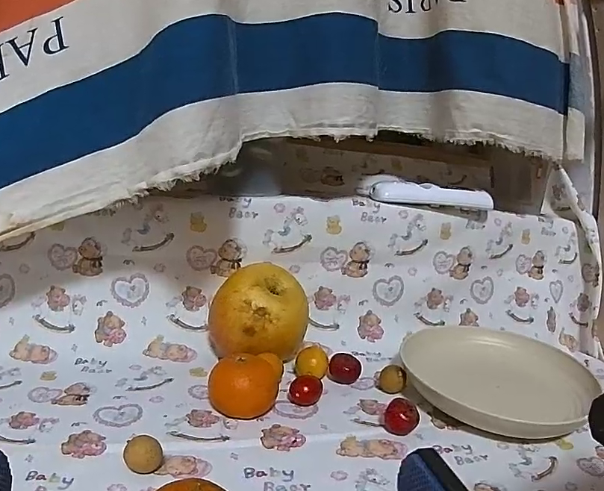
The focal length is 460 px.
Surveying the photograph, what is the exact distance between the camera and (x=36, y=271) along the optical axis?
1.246 ft

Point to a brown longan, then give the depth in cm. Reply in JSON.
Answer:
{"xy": [142, 454], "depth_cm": 22.9}

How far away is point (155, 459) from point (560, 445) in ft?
0.974

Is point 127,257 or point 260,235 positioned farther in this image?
point 260,235

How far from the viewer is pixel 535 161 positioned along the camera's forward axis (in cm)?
52.4

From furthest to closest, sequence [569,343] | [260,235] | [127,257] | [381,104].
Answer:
[569,343] > [381,104] > [260,235] > [127,257]

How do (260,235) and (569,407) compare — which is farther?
(260,235)

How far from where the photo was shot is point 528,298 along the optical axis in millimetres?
532

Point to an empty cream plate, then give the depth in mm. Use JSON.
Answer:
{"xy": [503, 381], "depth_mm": 385}

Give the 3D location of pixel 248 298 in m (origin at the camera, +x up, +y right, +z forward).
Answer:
(-0.043, -0.044, 0.371)

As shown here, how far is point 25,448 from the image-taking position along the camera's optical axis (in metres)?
0.234

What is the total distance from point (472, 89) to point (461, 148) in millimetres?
292

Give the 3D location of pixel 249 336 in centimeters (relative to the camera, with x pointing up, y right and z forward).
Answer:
(-7.4, -4.2, 36.7)

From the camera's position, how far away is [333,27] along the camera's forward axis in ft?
1.216

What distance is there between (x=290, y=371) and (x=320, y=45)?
286 mm

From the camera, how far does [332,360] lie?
381 mm

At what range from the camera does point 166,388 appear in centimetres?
34.2

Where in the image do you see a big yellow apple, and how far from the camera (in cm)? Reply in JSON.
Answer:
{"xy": [258, 309], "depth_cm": 36.8}

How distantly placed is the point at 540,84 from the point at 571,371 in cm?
28.9

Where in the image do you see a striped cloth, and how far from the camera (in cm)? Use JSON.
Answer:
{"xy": [130, 4], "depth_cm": 31.4}

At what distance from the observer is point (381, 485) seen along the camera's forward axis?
244 millimetres
